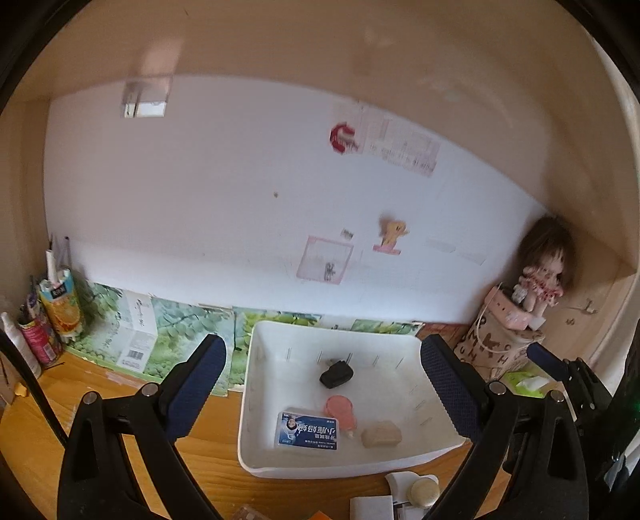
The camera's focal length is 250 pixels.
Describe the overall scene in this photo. A white bin holding a few small items, including a blue-printed packet, sits on a wooden desk between dark gripper fingers. Pens in holders stand on the left and a doll sits on the right. Behind them is a white panel with a few stickers and papers on it.
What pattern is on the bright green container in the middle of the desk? The container is white, not green.
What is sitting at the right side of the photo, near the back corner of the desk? It is a doll with dark brown hair.
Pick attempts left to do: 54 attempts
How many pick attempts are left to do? There are 54 attempts left to do.
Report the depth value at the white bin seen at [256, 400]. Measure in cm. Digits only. 32.8
